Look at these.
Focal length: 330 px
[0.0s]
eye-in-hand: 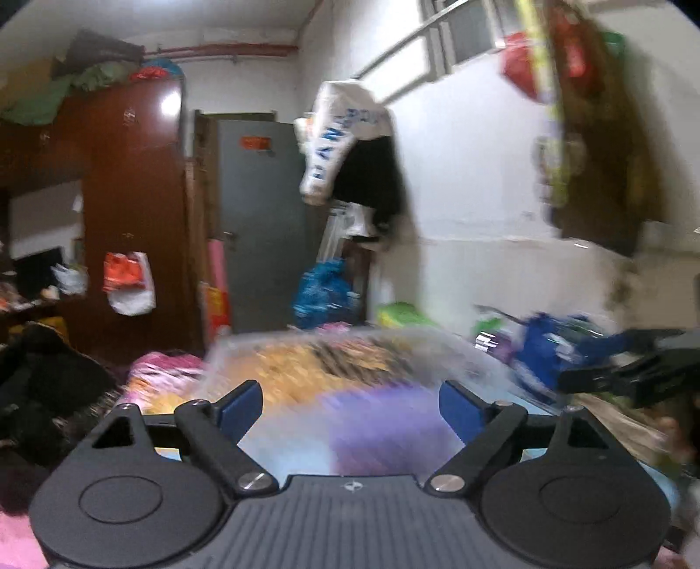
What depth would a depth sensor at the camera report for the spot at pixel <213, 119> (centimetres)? approx. 233 centimetres
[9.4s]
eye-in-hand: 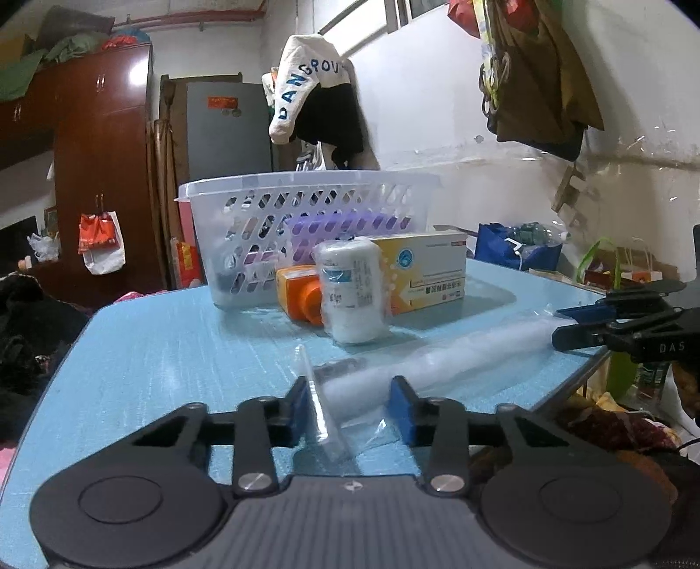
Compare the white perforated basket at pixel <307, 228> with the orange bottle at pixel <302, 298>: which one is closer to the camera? the orange bottle
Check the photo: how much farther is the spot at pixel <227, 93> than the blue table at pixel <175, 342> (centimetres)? approx. 197 centimetres
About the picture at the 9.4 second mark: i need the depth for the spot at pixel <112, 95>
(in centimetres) approx. 150 centimetres
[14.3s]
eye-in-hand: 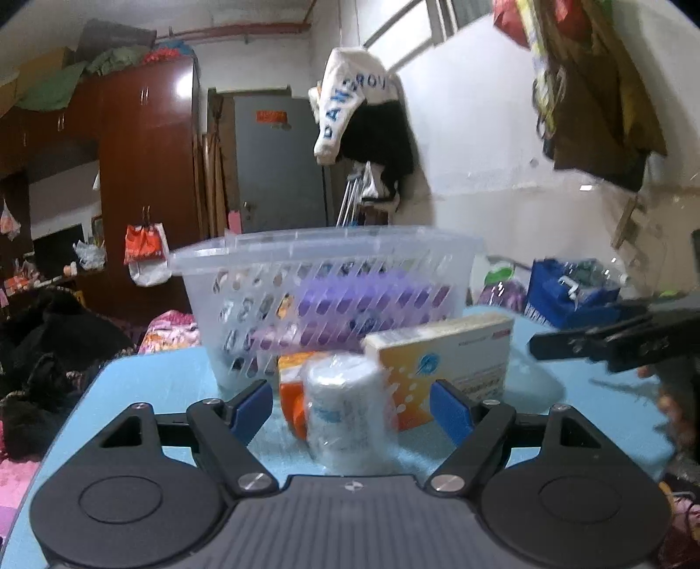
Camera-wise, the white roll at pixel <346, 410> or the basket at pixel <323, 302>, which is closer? the white roll
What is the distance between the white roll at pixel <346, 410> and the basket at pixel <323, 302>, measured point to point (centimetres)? approx. 12 centimetres
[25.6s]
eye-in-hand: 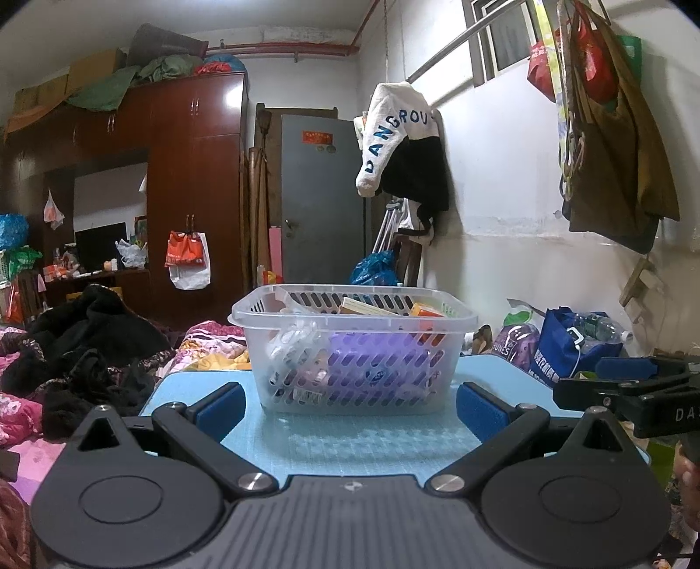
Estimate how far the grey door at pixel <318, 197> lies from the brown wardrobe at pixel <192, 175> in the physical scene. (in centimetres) approx. 112 centimetres
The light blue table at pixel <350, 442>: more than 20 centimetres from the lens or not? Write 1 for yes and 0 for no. 1
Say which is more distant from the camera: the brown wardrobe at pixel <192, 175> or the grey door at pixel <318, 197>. the grey door
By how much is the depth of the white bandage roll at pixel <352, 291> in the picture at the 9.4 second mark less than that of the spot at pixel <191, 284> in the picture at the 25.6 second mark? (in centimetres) 207 centimetres
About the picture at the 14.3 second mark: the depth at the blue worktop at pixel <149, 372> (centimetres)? approx. 32 centimetres
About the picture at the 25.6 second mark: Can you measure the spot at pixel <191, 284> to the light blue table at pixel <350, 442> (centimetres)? approx. 233 centimetres
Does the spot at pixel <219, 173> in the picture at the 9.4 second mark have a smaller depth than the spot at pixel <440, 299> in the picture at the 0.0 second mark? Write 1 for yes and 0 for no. 0
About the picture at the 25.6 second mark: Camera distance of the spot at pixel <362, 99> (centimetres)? approx. 259 centimetres
